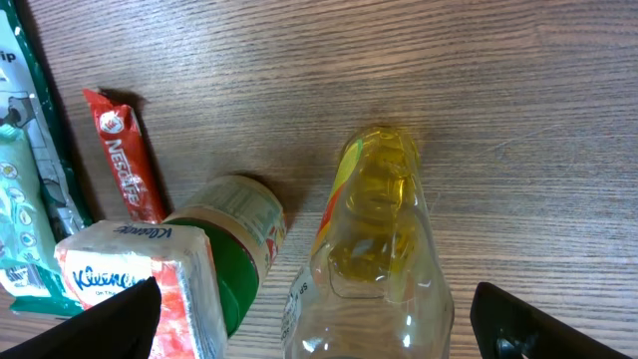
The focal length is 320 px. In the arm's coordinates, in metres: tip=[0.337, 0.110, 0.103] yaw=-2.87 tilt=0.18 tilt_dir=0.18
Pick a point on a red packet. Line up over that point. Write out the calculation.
Red packet: at (114, 116)
Where the gripper would land: (350, 161)
Error right in the picture ≈ -0.152 m
Error up in the picture ≈ 0.024 m
Picture right, in the arm's axes = (cos(yaw), sin(yaw)) = (cos(-2.87), sin(-2.87)) = (-0.963, -0.268)
Picture up, in the arm's axes = (-sin(yaw), cos(yaw)) = (0.268, -0.963)
Move = error right × picture right + error up × picture up = -0.152 × (-0.963, -0.268) + 0.024 × (0.268, -0.963) = (0.153, 0.018) m
Goal = tip + move = (0.337, 0.110) + (0.153, 0.018) = (0.490, 0.128) m
Length of the move = √(0.153² + 0.018²) = 0.154 m
Lined up before moving (within 0.02 m)? 0.154 ≥ 0.02, so no
